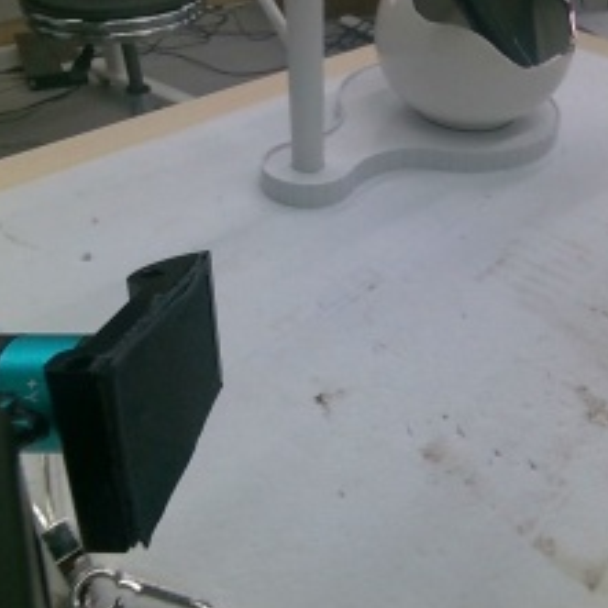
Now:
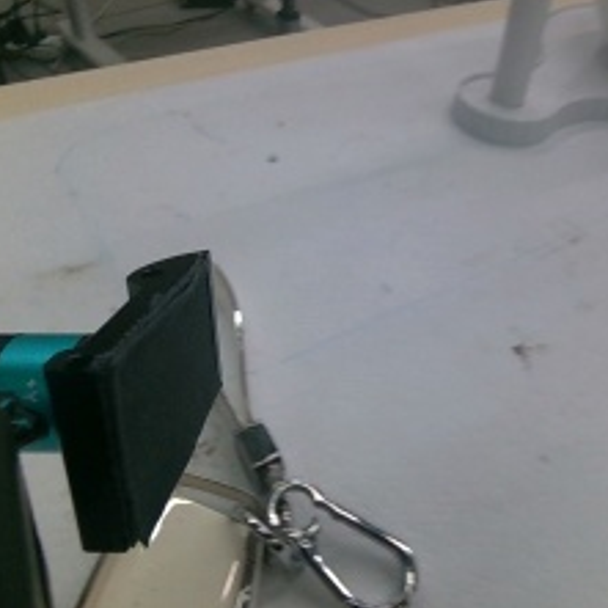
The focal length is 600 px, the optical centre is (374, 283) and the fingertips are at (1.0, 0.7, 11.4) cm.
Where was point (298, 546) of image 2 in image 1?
out of view
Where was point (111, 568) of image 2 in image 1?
out of view
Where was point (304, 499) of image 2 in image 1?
[107, 583]
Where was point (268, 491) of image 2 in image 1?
[72, 582]
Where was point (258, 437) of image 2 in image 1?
[60, 536]
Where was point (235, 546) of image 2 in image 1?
out of view
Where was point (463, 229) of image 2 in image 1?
[270, 295]
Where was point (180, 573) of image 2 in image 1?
out of view
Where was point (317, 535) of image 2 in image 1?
out of view
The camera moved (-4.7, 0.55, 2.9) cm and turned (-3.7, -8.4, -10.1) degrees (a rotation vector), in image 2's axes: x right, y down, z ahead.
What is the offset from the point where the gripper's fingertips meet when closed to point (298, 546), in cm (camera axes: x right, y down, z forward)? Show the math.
Same point in image 1: out of view, so can't triangulate
Depth by eye ≈ 15.6 cm
Right of the camera = (x - centre x) × depth / focal length = (298 - 374) × 15.6 / 600 = -2.0 cm
Down from the camera = (y - centre y) × depth / focal length = (546 - 283) × 15.6 / 600 = 6.8 cm
From the fingertips = (right, down, depth) - fingertips = (-2.0, 6.8, 15.6) - (1.0, 0.7, 11.4) = (-3.0, 6.1, 4.2) cm
Would closing now pinch that exact spot? no
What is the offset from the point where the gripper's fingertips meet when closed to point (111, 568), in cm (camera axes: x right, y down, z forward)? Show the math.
Same point in image 1: out of view, so can't triangulate
Depth by eye ≈ 14.8 cm
Right of the camera = (x - centre x) × depth / focal length = (111 - 374) × 14.8 / 600 = -6.5 cm
Down from the camera = (y - centre y) × depth / focal length = (568 - 283) × 14.8 / 600 = 7.0 cm
From the fingertips = (right, down, depth) - fingertips = (-6.5, 7.0, 14.8) - (1.0, 0.7, 11.4) = (-7.5, 6.3, 3.4) cm
Would closing now pinch that exact spot? no
